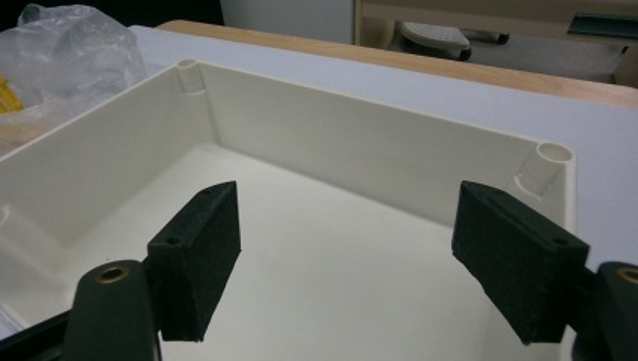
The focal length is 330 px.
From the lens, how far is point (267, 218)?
0.827ft

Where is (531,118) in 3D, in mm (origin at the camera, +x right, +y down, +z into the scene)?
(217, -63, 330)

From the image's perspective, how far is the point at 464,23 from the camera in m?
1.282

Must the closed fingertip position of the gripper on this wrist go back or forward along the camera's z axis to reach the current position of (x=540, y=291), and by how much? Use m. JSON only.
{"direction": "back", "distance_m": 0.043}

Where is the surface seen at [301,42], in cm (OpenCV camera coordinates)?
(-2.8, -22.8, 54.1)

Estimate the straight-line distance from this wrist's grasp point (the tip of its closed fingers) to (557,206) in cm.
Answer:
11.4

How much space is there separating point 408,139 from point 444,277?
0.093 metres

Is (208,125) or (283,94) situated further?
(208,125)

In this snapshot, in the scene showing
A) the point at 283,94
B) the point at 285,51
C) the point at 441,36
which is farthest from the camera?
the point at 441,36

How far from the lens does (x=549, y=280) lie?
0.068 meters

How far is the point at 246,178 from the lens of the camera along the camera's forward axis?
285mm

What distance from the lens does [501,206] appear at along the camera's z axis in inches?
3.27

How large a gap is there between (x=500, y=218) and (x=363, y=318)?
135 millimetres

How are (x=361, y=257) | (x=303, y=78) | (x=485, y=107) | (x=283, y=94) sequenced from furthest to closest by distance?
(x=303, y=78)
(x=485, y=107)
(x=283, y=94)
(x=361, y=257)

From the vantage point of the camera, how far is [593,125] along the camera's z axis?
0.318 meters

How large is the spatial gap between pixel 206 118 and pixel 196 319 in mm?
262

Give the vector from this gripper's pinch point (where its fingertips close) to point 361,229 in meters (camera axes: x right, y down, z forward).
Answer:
(0.023, 0.030, 0.128)

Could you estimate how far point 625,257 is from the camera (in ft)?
0.705

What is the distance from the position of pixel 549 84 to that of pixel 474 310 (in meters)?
0.354

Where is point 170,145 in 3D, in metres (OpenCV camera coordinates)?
(-0.131, -0.031, 0.291)

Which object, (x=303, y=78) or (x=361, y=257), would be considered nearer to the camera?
(x=361, y=257)

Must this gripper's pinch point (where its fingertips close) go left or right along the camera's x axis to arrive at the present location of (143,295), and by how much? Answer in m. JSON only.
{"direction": "left", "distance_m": 0.040}

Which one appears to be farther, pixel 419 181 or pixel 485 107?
pixel 485 107

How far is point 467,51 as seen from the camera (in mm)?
1756

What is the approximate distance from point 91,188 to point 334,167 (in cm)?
18.4

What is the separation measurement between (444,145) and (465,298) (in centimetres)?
9.6

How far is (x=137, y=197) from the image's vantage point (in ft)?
0.895
